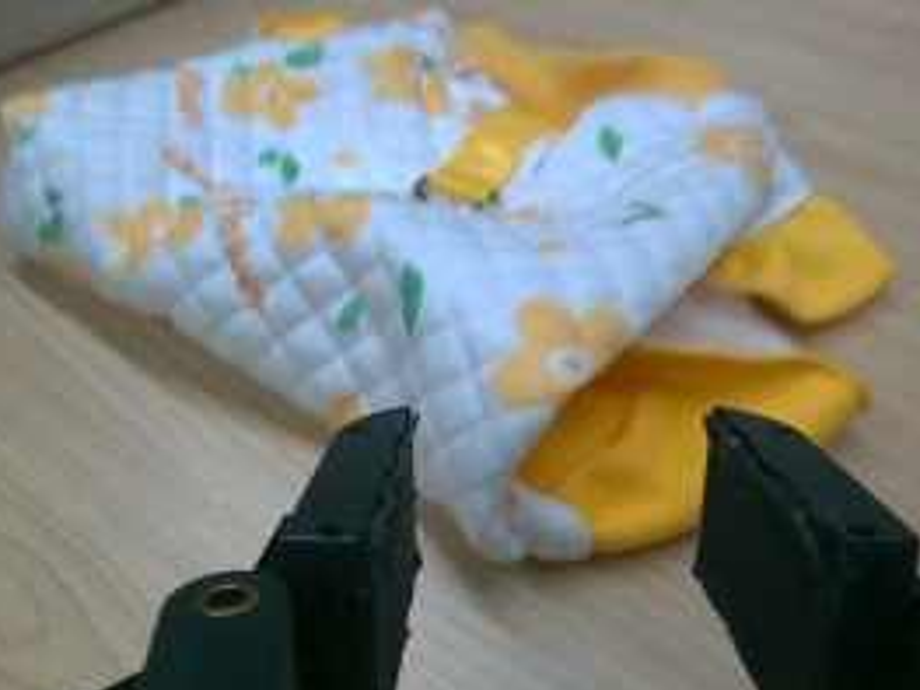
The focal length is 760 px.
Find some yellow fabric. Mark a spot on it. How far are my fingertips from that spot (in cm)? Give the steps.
Where the fingertips would meet: pixel (555, 464), depth ~ 11.2 cm
Yellow fabric: pixel (813, 264), depth ~ 20.6 cm
Forward = object depth - fingertip depth = 20.6 - 11.2 = 9.4 cm
Right of the fingertips ~ 7.7 cm
Down from the fingertips ~ -4.9 cm
Total distance = sqrt(forward**2 + right**2 + down**2) = sqrt(9.4**2 + 7.7**2 + (-4.9)**2) = 13.1 cm
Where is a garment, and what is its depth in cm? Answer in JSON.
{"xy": [505, 337], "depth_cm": 14.7}
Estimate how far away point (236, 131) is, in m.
0.22
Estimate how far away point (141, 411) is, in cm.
19.3
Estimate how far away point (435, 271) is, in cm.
15.4
